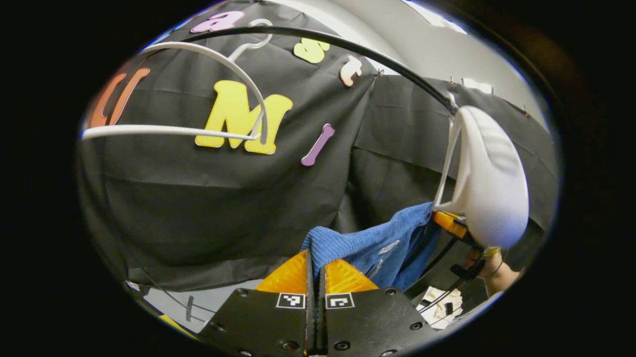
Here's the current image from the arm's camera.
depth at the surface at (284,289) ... 2.9 inches
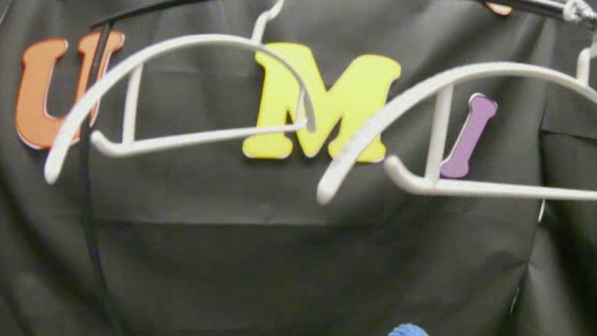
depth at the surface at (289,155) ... 27.7 inches
